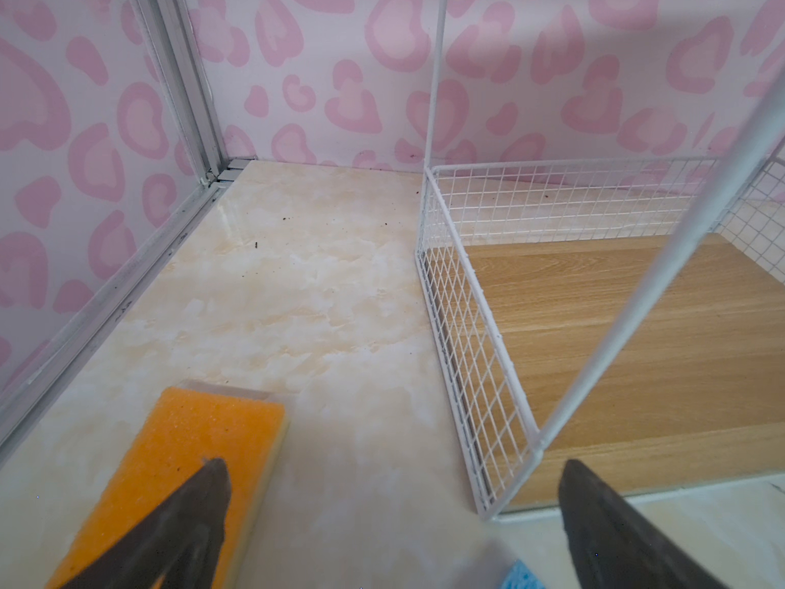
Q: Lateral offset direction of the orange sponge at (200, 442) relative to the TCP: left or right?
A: left
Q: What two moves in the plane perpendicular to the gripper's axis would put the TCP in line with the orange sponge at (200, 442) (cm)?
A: left: 9.7 cm, down: 6.1 cm
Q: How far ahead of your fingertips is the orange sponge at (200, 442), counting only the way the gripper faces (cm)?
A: 6.4 cm
